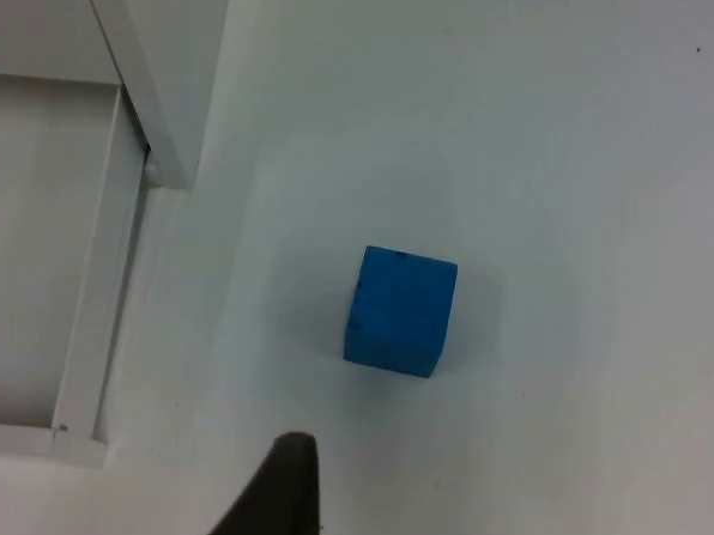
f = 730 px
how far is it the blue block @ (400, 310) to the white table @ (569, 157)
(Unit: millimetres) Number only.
186

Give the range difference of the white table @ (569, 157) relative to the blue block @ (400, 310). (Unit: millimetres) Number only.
111

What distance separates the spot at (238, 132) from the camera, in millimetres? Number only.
479

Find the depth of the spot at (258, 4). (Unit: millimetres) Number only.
531

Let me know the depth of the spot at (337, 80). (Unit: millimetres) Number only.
502

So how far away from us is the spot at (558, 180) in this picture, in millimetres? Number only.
474

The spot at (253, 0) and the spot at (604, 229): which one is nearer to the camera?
spot at (604, 229)

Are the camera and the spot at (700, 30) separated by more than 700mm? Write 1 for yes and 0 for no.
0

